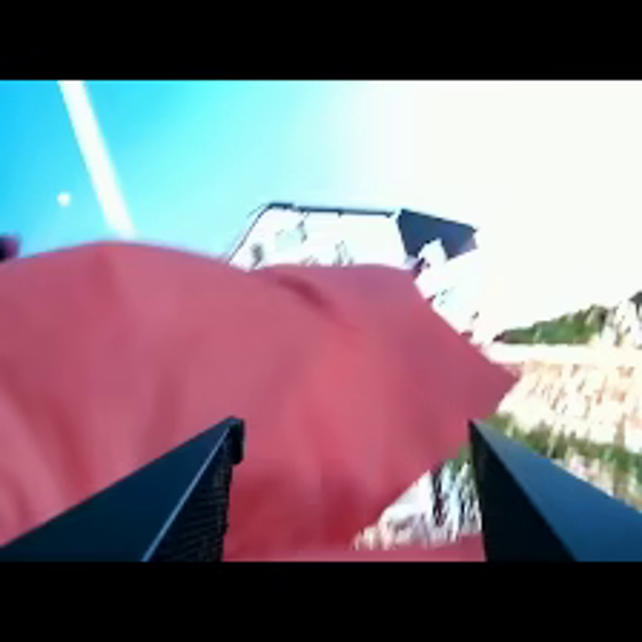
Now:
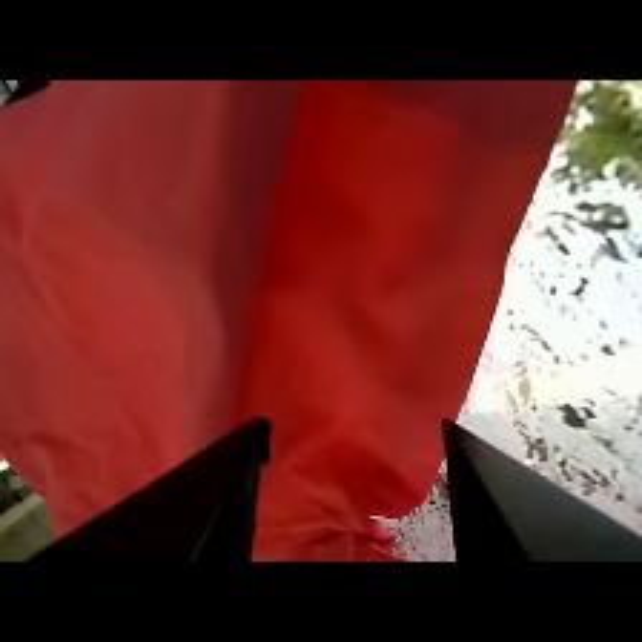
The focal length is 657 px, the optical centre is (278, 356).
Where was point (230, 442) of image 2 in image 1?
on the gripper
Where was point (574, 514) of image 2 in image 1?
on the gripper
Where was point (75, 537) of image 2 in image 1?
on the gripper
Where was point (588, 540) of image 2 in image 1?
on the gripper
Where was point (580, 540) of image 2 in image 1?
on the gripper
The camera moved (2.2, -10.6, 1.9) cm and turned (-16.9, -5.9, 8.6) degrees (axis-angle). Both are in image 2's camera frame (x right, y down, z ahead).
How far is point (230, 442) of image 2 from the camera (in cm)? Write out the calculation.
In image 1: it moves with the camera, so can't triangulate
Depth by eye ≈ 14.8 cm
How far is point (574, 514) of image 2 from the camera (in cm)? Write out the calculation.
In image 1: it moves with the camera, so can't triangulate
Depth by eye ≈ 11.3 cm
